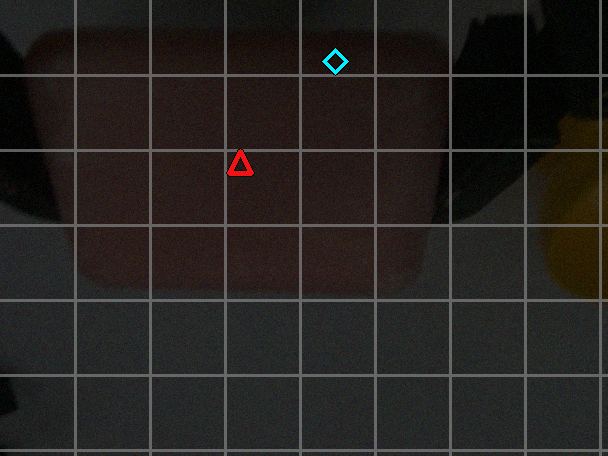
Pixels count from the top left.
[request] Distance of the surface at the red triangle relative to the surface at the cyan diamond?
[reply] approx. 0.023 meters
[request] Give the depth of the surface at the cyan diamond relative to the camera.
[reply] approx. 0.067 meters
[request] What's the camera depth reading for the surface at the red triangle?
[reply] approx. 0.074 meters
